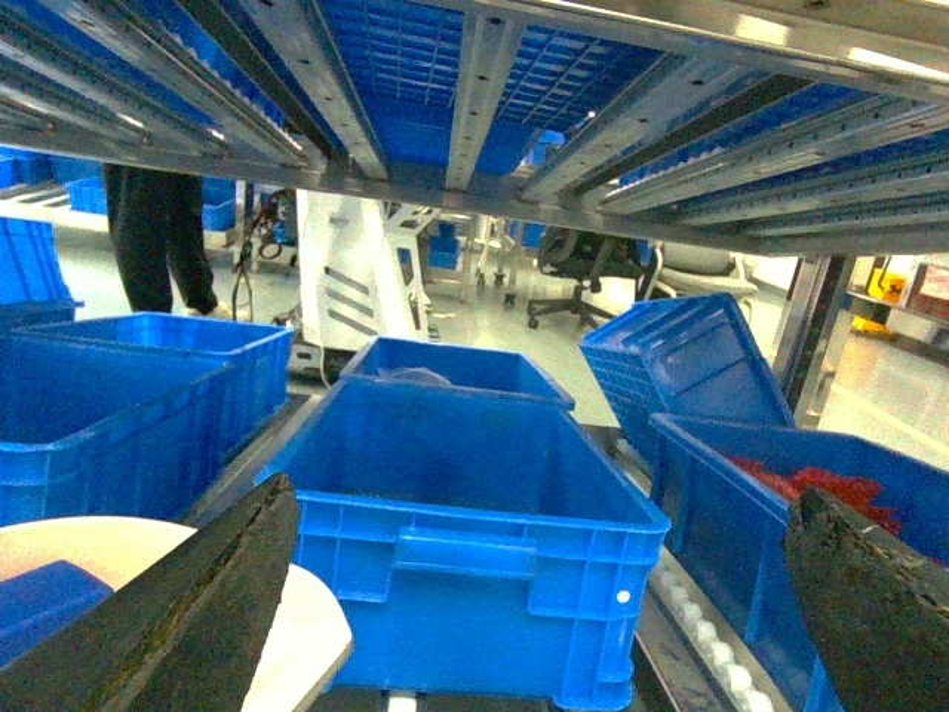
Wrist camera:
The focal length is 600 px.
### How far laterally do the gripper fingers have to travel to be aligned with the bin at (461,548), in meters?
Maybe 0.030 m to the left.

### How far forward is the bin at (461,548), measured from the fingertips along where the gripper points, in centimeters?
Still 22.9 cm.

